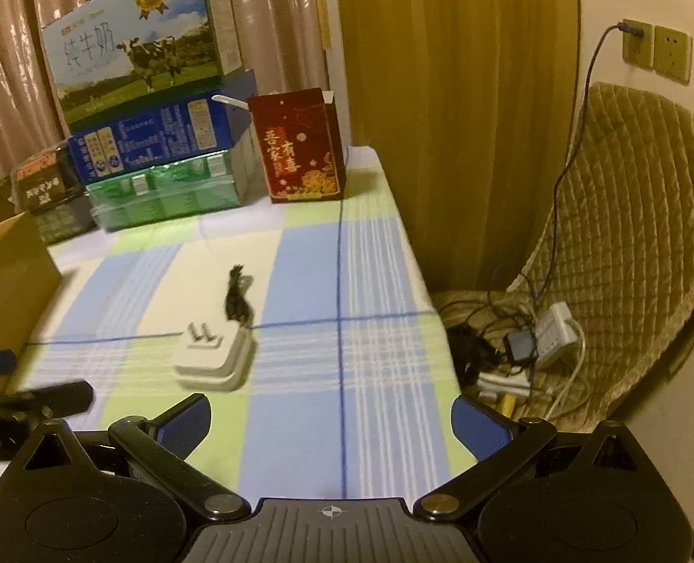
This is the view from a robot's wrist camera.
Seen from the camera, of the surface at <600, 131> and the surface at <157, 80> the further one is the surface at <600, 131>.
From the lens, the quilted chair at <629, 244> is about 0.474 metres away.
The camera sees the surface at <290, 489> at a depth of 0.218 metres.
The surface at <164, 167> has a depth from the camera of 0.477 metres.
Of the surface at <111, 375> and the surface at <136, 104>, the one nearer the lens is the surface at <111, 375>.
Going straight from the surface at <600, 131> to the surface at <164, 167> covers 0.723 metres.
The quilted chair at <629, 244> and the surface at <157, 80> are 0.743 metres apart.
